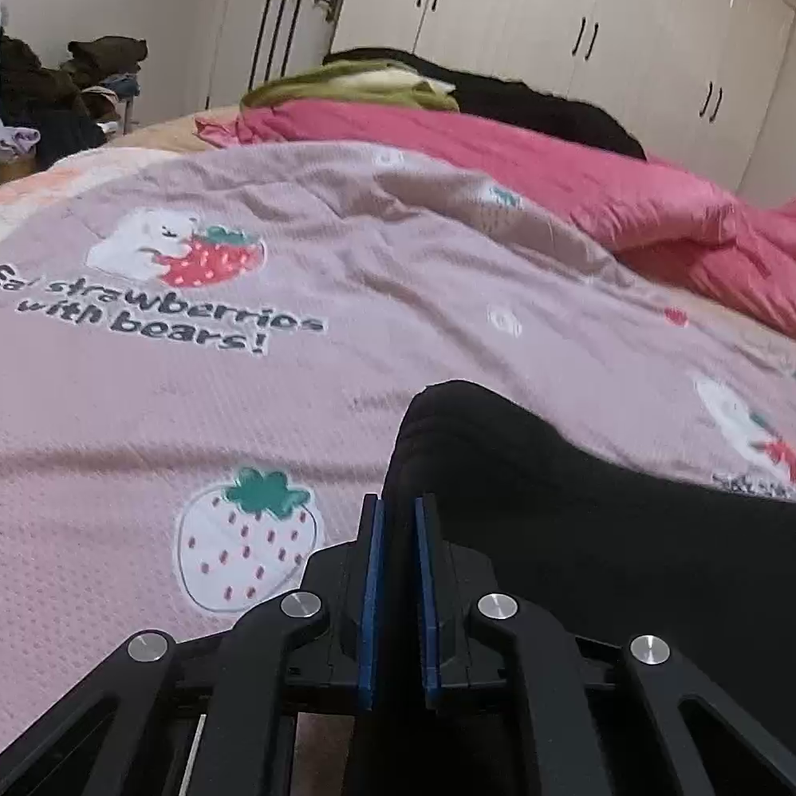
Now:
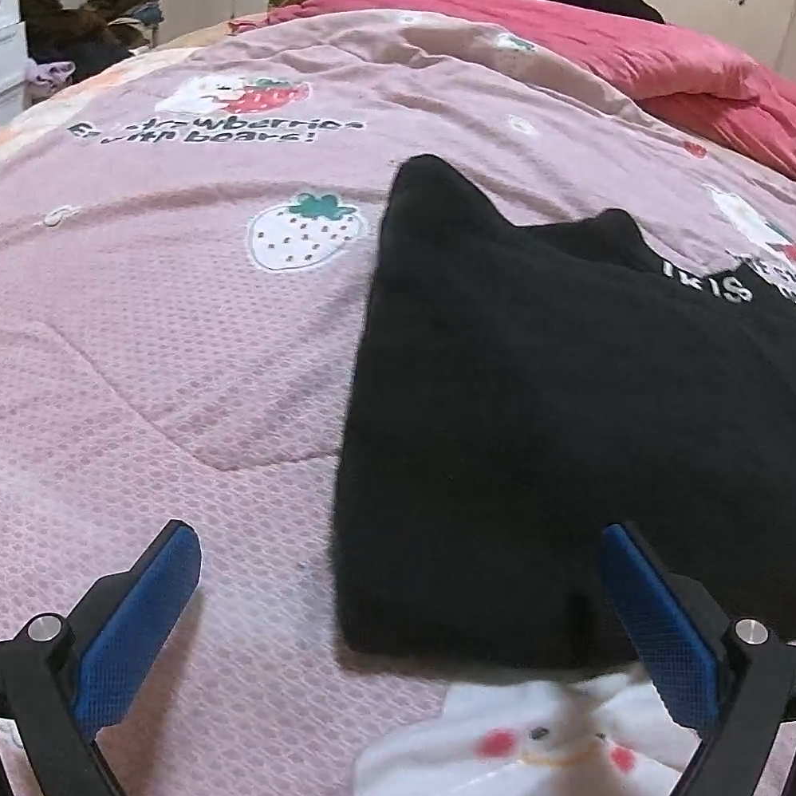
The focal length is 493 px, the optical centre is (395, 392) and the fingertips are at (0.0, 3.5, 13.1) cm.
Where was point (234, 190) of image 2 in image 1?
[160, 456]
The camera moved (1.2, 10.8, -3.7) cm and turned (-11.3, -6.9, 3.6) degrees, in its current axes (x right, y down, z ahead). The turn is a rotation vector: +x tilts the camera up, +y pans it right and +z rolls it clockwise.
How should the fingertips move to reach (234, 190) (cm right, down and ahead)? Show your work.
Same point in image 1: (160, 456)
Lens distortion: too large to triangulate
Depth: about 25.4 cm
Right of the camera: about -9.2 cm
Down from the camera: about -11.6 cm
Offset = (right, down, depth) - fingertips = (-9.2, -11.6, 25.4) - (0.0, 3.5, 13.1) = (-9.2, -15.1, 12.3) cm
Would the fingertips close on that exact spot? no
